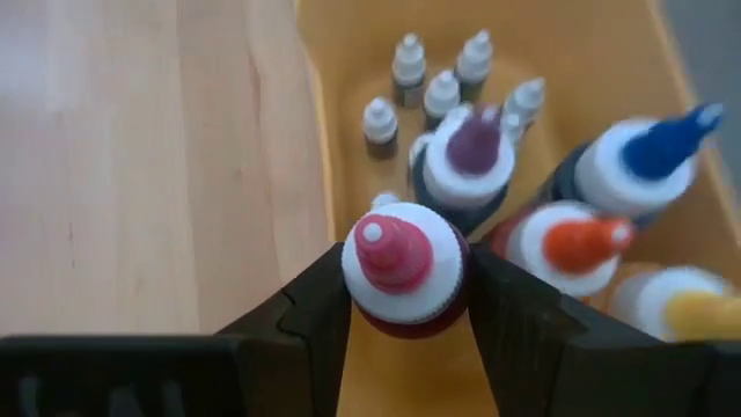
Is the red cap at (391,243) less than 4 centimeters wide from edge to edge? yes
Where the red cap at (391,243) currently is, that's where the yellow bin at (593,44) should go; what's the move in the camera's left/right, up/down and forward/back directions? In centimetres, please. left by 9.8, down by 8.1, back by 9.7
